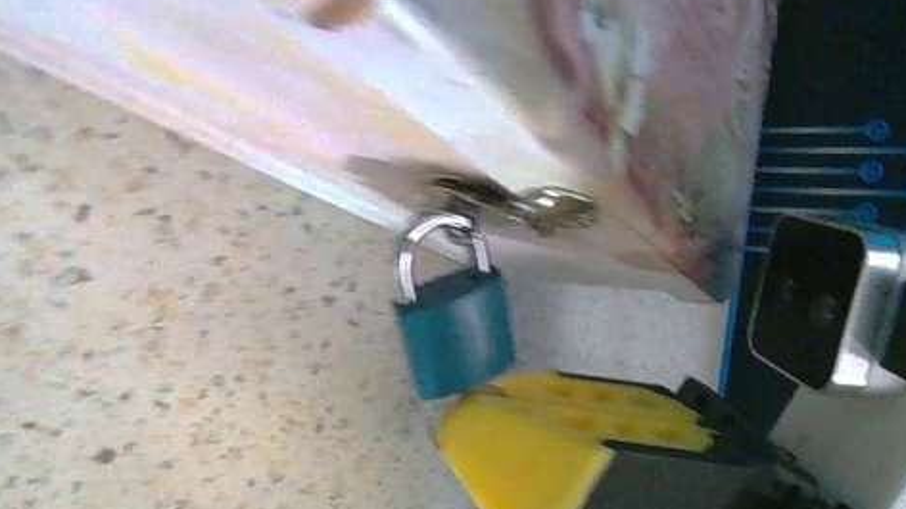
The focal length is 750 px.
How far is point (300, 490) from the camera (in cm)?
20.1
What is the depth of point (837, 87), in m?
0.66
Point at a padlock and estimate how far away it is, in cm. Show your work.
Location: (453, 319)
Opposite edges: (397, 315), (503, 288)
Size in the image = sqrt((503 - 397)**2 + (315 - 288)**2) = 109 px
True size ~ 2.4 cm
Distance from the camera = focal length * true size / size in the image = 750 * 2.4 / 109 = 16.5 cm
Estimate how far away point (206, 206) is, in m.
0.16
